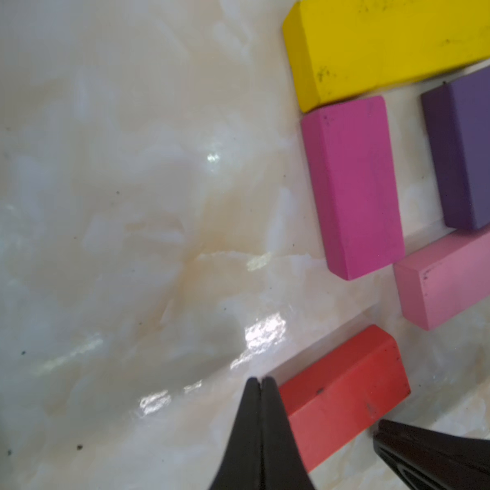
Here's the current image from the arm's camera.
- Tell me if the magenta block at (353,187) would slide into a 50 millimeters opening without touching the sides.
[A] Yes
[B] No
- A
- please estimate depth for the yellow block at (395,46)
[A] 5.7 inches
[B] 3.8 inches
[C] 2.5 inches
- B
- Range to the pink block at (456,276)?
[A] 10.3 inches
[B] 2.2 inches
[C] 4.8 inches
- C
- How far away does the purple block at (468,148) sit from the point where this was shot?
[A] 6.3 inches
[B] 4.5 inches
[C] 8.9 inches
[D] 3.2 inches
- B
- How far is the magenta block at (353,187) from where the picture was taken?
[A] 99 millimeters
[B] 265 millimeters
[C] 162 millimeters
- A
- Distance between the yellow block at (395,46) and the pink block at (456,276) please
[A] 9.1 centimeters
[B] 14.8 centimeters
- A
